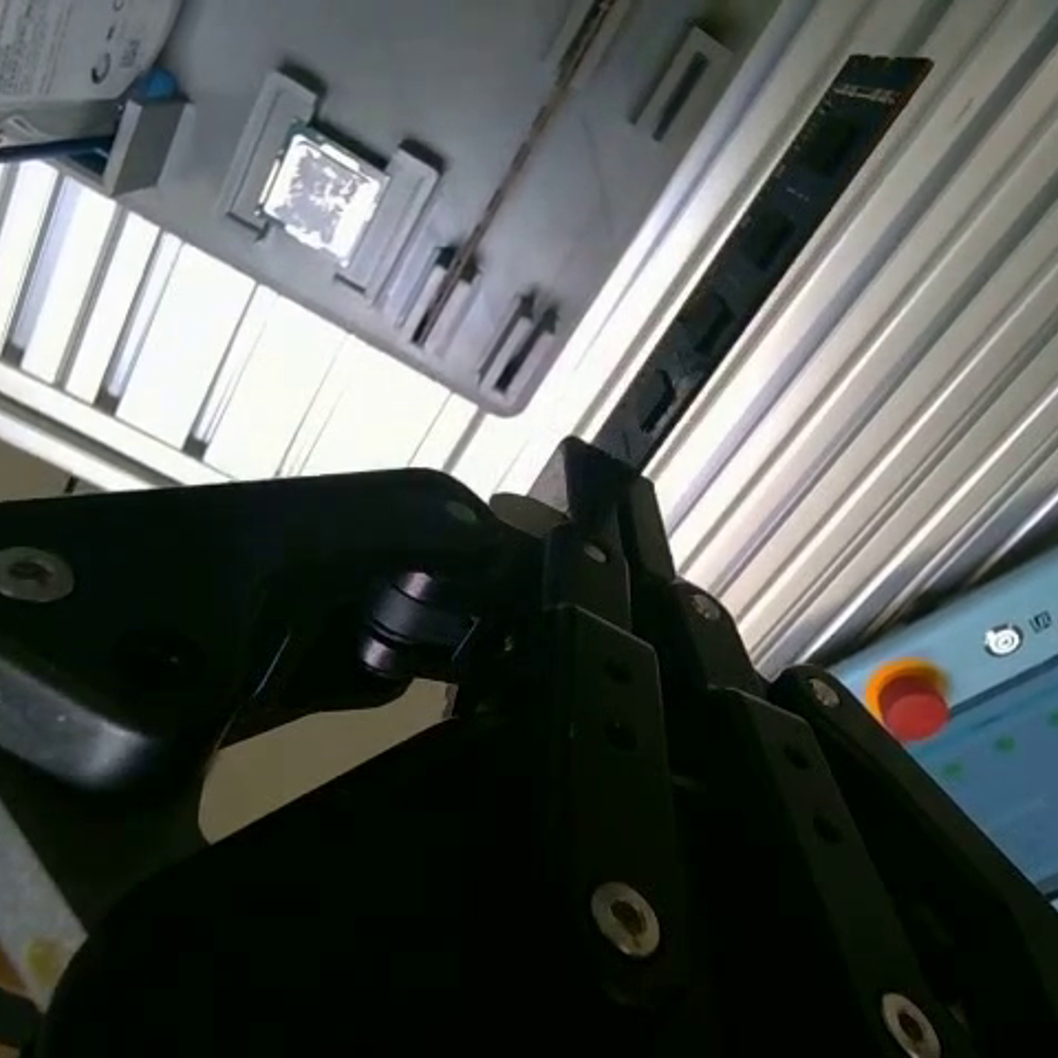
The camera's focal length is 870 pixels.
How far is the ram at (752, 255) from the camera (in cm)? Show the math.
True size ≈ 7.6 cm
Endpoints: (613, 454), (891, 60)
Apparent size = √((891 - 613)² + (454 - 60)²) = 482 px
Distance = focal length × true size / apparent size = 870 × 7.6 / 482 = 13.7 cm
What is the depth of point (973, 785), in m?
0.430
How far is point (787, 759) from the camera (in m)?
0.088
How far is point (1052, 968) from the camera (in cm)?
8.0
